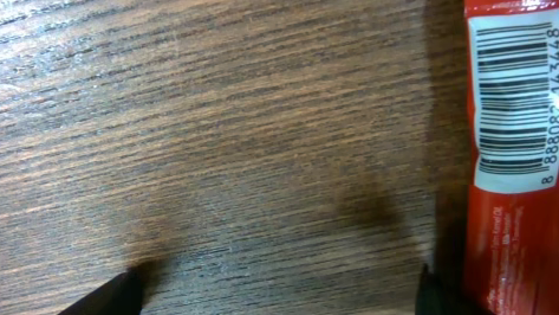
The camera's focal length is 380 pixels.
camera distance pixel (47, 249) minus pixel (388, 4): 0.022 m
pixel (442, 121) depth value: 0.080 m
spatial distance pixel (442, 121) to pixel (59, 223): 0.090 m
pixel (196, 37) observed depth: 0.074 m
distance from camera to pixel (476, 297): 0.084 m
camera depth of pixel (59, 223): 0.090 m
depth reading for pixel (108, 39): 0.074 m
straight-line distance pixel (108, 39) to pixel (388, 4): 0.054 m
